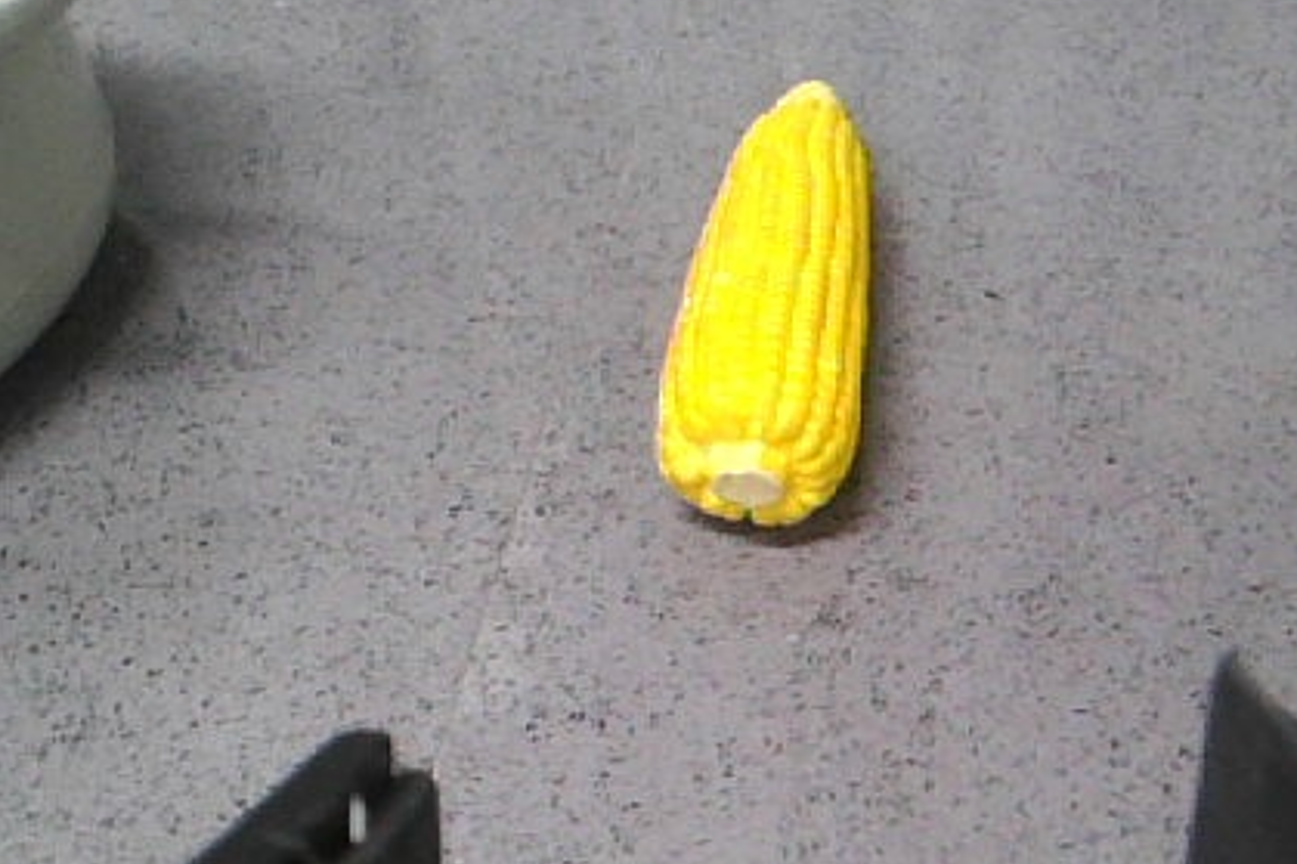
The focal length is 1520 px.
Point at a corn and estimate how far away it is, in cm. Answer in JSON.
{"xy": [763, 370], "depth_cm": 37.1}
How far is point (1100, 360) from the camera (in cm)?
43.6
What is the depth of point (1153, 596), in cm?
37.2
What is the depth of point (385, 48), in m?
0.572
